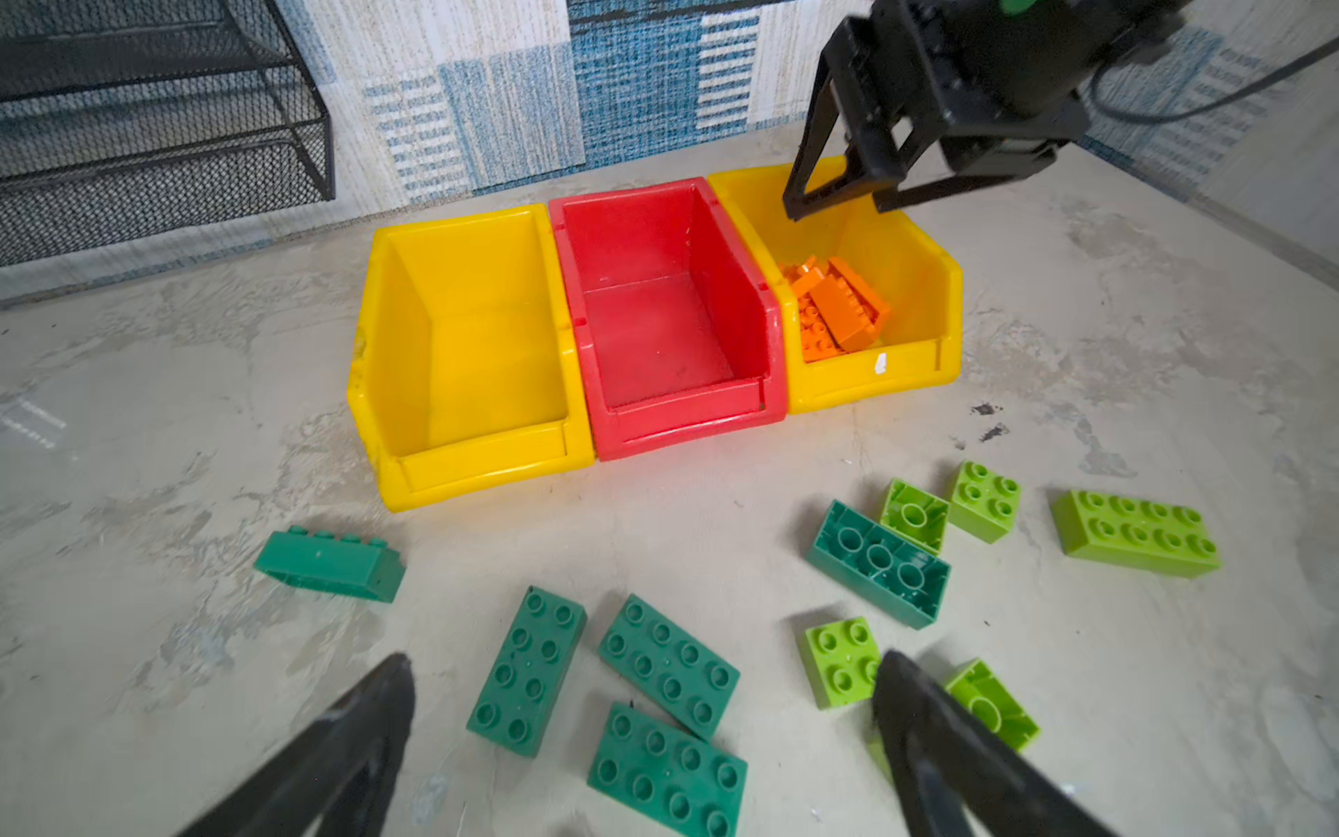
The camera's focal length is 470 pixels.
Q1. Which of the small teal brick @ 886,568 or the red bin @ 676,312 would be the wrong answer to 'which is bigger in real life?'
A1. the small teal brick

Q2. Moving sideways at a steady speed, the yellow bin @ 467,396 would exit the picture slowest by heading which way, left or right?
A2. right

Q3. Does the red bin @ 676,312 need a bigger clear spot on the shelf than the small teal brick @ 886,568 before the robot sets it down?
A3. yes

